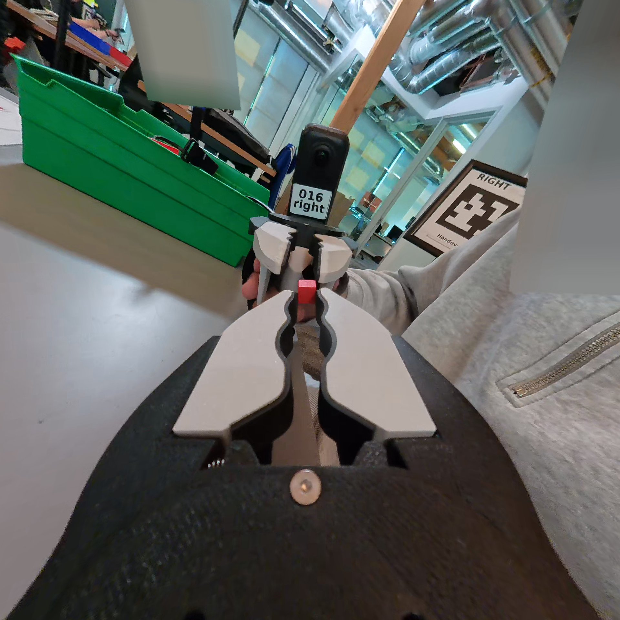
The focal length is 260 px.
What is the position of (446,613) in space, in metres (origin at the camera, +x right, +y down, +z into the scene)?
(0.019, 0.043, 0.037)

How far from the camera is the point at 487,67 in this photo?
2.823 m

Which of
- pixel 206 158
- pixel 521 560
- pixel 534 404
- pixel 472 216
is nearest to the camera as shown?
pixel 521 560

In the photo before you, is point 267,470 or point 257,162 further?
point 257,162

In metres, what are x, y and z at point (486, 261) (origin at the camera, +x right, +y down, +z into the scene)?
(0.186, -0.052, 0.275)

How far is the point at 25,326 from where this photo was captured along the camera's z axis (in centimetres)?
16.2

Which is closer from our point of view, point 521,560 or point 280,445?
point 521,560

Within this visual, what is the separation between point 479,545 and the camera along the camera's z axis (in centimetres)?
4.3

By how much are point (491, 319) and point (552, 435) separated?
0.371 feet

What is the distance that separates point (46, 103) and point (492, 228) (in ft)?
1.680

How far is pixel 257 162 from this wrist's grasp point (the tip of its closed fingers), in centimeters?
160.5

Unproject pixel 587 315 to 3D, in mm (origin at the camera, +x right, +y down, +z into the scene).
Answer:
(200, 4, 187)

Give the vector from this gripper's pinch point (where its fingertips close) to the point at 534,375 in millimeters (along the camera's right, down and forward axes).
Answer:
(170, 58, 51)

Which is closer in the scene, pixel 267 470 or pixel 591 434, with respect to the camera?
pixel 267 470

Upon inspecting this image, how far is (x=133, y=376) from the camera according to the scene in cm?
17.6

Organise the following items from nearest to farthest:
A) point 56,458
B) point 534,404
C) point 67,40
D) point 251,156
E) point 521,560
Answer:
point 521,560 < point 56,458 < point 534,404 < point 251,156 < point 67,40

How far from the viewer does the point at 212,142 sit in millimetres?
1451

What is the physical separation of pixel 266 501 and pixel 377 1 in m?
4.463

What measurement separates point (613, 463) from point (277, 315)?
0.196 m

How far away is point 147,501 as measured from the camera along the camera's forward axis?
0.052m

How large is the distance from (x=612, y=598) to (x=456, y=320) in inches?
7.80

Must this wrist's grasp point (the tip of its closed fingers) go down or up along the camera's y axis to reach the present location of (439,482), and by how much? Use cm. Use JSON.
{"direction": "down", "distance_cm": 4.5}

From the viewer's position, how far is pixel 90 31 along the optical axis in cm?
280.9

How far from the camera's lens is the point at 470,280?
27.9cm

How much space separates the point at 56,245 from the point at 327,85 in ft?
20.857

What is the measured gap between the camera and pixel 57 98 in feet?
0.891

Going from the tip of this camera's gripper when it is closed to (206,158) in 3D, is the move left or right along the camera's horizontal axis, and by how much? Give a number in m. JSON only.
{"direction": "left", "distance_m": 0.171}
